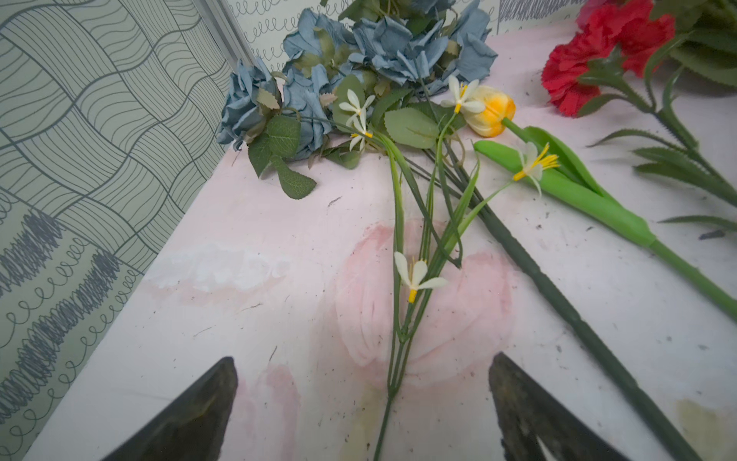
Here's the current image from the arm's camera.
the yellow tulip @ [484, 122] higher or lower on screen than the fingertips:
higher
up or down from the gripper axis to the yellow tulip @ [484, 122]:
up
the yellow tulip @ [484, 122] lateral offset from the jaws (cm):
9.8 to the right
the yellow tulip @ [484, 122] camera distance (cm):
20.9
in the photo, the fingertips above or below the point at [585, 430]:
above
